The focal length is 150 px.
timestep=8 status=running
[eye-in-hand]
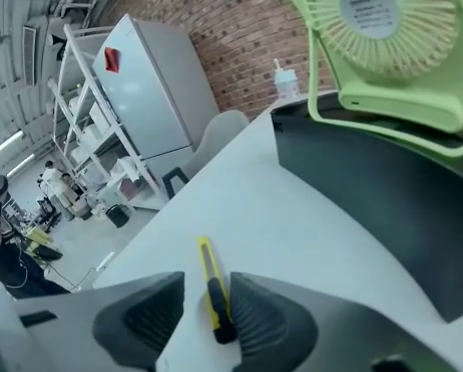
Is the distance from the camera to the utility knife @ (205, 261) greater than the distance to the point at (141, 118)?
No
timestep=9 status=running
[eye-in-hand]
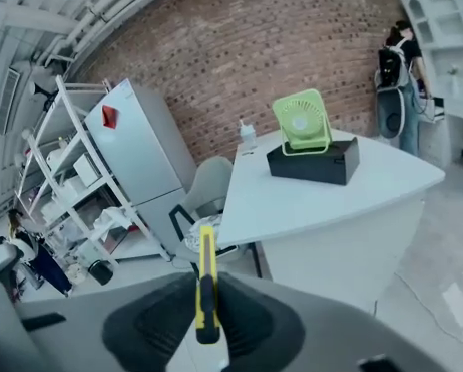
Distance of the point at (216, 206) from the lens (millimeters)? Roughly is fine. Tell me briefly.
Around 1101 millimeters.
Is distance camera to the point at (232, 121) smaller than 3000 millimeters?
Yes
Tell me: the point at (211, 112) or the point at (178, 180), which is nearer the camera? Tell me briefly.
The point at (178, 180) is the nearer one.
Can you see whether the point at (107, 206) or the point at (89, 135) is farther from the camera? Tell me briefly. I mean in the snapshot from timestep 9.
My answer is the point at (107, 206).
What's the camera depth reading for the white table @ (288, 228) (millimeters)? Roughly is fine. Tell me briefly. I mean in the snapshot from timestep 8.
Roughly 138 millimeters.
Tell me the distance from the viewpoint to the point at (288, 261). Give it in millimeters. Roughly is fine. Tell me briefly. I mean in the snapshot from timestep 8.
Around 111 millimeters.
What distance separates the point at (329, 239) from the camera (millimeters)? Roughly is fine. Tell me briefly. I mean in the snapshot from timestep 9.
Its depth is about 299 millimeters.
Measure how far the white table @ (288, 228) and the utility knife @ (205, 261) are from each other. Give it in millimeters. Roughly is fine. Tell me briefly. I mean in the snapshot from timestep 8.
I get 82 millimeters.
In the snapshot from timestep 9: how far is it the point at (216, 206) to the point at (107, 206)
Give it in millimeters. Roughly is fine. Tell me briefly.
Approximately 1783 millimeters.
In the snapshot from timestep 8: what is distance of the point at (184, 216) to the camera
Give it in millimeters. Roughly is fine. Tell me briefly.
Approximately 200 millimeters.
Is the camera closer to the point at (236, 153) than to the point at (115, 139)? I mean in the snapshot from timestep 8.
Yes
